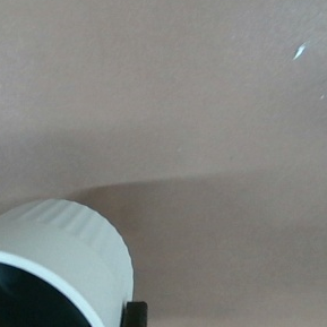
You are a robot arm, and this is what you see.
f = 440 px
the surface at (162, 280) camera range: 24.7 cm
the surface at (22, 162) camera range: 23.5 cm
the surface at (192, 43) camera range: 22.5 cm
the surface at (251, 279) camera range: 24.6 cm
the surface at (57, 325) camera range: 19.9 cm
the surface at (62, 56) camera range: 22.6 cm
